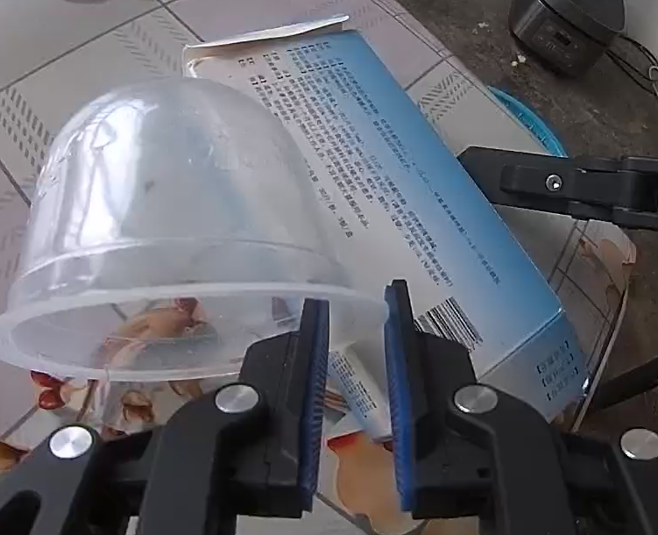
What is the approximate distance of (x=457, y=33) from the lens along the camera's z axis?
1078mm

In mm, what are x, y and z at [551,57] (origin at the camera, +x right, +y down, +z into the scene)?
(510, -466, 1087)

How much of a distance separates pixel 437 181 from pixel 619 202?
0.197ft

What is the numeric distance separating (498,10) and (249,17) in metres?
1.19

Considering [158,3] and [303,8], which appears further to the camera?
[303,8]

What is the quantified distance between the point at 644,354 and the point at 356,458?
923 millimetres

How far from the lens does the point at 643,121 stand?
120.5cm

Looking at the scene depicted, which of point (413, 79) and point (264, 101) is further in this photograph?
point (413, 79)

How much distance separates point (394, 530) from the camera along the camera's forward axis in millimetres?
150

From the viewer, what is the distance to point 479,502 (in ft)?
0.24

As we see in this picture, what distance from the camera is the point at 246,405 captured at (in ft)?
0.27

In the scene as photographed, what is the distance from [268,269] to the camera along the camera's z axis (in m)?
0.11

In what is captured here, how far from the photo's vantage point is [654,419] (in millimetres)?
814

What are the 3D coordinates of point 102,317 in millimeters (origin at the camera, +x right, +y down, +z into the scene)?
(-67, 17, 151)

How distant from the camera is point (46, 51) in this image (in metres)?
0.18

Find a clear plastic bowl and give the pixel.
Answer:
(173, 223)

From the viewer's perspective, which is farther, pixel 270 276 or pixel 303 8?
pixel 303 8

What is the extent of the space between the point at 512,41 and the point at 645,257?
590mm
